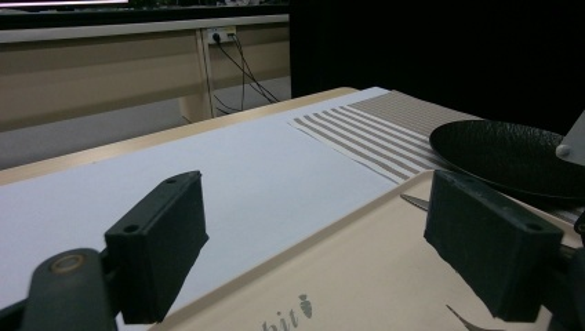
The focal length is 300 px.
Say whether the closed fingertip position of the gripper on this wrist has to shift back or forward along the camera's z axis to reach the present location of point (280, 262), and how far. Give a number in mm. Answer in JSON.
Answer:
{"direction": "forward", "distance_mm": 149}

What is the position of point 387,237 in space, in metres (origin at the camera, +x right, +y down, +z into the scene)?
(0.092, 0.070, 0.291)

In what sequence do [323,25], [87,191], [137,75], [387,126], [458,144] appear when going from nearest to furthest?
1. [87,191]
2. [458,144]
3. [387,126]
4. [323,25]
5. [137,75]

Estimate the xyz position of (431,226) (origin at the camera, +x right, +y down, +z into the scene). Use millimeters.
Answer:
(45, 20, 97)

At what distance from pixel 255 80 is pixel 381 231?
1619mm

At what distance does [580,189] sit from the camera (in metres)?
0.34

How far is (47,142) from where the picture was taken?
200.0cm

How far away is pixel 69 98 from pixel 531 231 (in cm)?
165.8

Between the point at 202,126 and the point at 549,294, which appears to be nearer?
the point at 549,294

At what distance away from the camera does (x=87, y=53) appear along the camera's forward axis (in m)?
1.28

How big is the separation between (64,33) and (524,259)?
5.220ft

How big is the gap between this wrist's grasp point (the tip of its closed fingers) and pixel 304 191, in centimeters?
25.4

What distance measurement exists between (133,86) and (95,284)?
1.61m

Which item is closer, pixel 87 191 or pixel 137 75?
pixel 87 191

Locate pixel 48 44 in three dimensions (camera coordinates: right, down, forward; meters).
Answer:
(-0.986, -0.490, 1.202)

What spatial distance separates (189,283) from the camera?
25.1cm

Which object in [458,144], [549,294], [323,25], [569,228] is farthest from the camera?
[323,25]

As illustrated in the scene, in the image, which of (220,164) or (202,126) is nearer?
(220,164)

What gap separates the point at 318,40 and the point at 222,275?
1.10 metres

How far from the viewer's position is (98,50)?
1.30 metres

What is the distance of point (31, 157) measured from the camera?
182.1cm

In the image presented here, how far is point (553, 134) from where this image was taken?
1.437 feet

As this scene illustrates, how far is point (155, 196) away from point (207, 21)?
1620mm

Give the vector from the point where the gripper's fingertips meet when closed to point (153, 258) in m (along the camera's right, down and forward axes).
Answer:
(-0.042, 0.014, -0.044)

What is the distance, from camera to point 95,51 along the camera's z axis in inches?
50.96

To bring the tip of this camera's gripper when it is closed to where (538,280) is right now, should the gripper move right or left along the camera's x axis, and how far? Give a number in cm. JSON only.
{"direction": "right", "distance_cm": 4.5}

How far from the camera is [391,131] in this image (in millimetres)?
511
